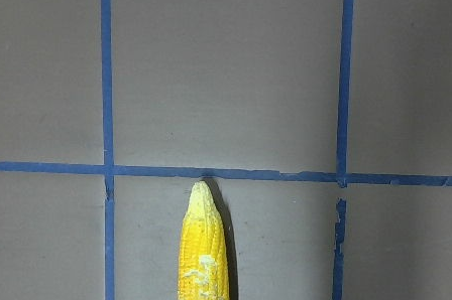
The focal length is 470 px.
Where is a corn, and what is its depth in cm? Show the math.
Position in the image: (204, 289)
Endpoints: (178, 277), (227, 276)
Size in the image = √((227 - 178)² + (277 - 276)²) = 49 px
Actual size ≈ 4.8 cm
Depth = focal length · actual size / size in the image = 470 · 4.8 / 49 = 46.0 cm
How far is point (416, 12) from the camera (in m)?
0.450
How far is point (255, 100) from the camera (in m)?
0.468
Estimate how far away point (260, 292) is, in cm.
49.1
